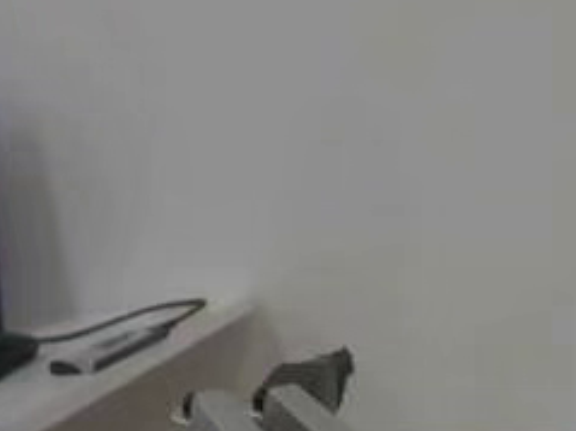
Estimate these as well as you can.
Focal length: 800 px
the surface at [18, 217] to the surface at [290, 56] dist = 0.34 meters
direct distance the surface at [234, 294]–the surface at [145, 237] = 0.11 meters
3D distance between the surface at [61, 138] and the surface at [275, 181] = 0.23 meters
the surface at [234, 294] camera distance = 0.79 meters
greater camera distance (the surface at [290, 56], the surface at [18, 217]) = The surface at [18, 217]
